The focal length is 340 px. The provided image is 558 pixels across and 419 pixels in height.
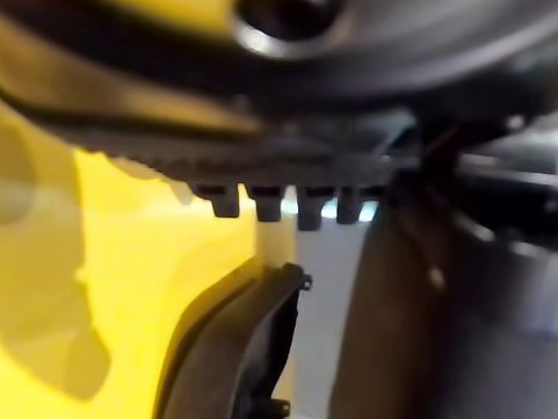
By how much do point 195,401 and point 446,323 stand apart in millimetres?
173

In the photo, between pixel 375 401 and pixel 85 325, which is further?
pixel 85 325

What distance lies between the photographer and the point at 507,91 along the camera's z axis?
0.05 meters

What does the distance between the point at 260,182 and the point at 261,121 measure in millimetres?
31

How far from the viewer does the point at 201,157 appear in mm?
66

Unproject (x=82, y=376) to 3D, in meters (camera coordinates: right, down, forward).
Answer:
(-0.079, 0.067, 0.137)

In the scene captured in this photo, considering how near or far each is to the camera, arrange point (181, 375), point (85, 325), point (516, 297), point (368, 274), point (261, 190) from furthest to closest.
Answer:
point (181, 375), point (85, 325), point (261, 190), point (368, 274), point (516, 297)

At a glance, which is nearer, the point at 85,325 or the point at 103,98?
the point at 103,98

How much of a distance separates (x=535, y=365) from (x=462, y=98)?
0.119 ft

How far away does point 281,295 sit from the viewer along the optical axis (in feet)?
0.81

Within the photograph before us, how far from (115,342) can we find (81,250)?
1.91 inches

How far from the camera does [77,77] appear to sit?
0.167ft

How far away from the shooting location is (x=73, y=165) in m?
0.13

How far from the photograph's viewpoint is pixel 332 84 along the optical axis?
4.8cm

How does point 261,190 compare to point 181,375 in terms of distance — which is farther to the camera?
point 181,375

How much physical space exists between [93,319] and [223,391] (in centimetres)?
8.0

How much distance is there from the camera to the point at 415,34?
1.74 inches

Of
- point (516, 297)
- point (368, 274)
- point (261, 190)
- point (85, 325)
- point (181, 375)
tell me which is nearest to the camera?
point (516, 297)

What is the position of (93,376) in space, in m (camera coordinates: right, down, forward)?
(-0.078, 0.070, 0.142)

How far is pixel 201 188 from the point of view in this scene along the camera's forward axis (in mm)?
111

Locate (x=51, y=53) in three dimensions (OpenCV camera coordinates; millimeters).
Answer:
(-30, -20, 49)

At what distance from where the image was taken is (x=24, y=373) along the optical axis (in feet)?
0.37
